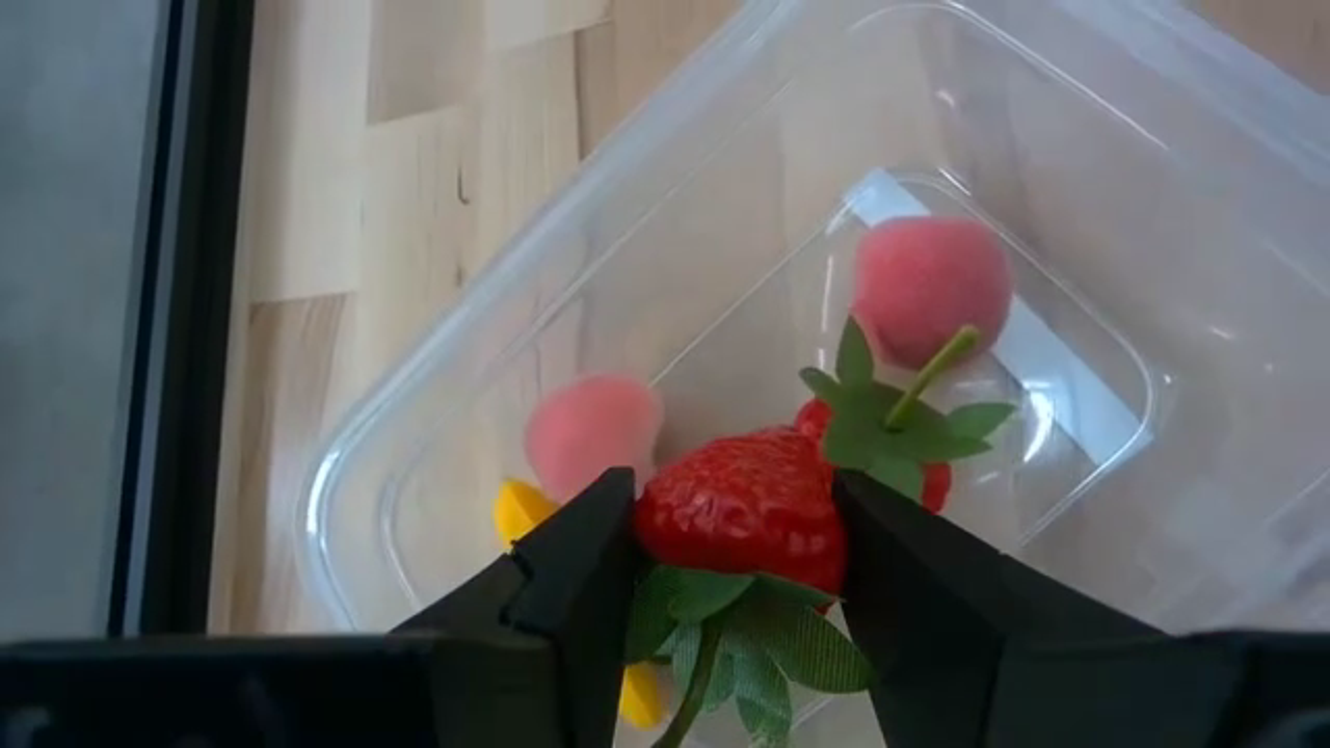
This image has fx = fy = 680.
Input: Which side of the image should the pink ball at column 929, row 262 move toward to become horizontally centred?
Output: Left
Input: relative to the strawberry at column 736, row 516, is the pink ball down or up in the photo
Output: Up
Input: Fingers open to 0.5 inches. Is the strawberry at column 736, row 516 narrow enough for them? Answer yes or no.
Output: No
